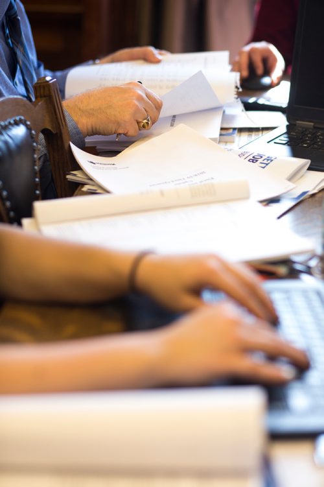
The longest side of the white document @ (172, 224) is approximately 1 foot.
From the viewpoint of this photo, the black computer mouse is 6 feet away.
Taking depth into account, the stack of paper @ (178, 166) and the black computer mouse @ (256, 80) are 2 feet apart.
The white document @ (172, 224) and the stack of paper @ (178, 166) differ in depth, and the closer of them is the white document.
